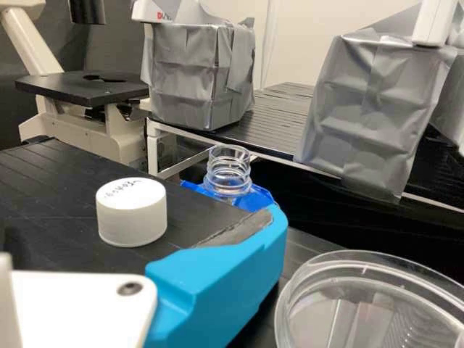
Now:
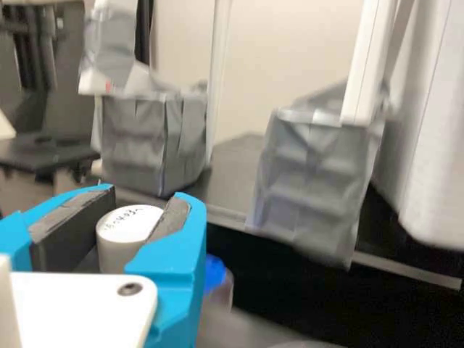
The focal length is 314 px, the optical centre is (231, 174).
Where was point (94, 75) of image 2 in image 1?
[146, 4]
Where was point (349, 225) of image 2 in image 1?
[404, 160]
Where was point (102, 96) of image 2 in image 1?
[153, 27]
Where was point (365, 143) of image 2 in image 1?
[434, 68]
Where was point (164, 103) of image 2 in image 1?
[216, 30]
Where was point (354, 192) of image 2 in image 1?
[415, 123]
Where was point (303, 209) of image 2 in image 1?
[356, 142]
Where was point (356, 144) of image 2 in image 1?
[425, 70]
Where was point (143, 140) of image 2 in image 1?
[193, 72]
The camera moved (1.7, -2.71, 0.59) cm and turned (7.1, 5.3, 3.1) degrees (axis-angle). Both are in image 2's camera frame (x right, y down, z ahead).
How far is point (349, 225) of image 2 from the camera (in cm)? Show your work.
Match in image 1: (404, 160)
Lens distortion: small
Corrected for the turn = (404, 160) rotated by (-7.1, -5.3, -3.1) degrees = (368, 191)
Shift in y = 191 - 225 = -34 px
Pixels from centre = 191 - 174 = 17 px
Depth = (focal length * move down - pixels from centre * move ahead) / shift = (314 * (-2.71) - 17 * 0.59) / (-34) = (-850.94 - 10.03) / (-34) = -860.97 / (-34) = 25.3 cm
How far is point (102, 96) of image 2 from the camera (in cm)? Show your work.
Match in image 1: (153, 27)
Lens distortion: small
Corrected for the turn = (153, 27) rotated by (-7.1, -5.3, -3.1) degrees = (119, 74)
Shift in y = 74 - 96 = -22 px
Pixels from centre = 74 - 174 = -100 px
Depth = (focal length * move down - pixels from centre * move ahead) / shift = (314 * (-2.71) - (-100) * 0.59) / (-22) = (-850.94 - (-59)) / (-22) = -791.94 / (-22) = 36.0 cm
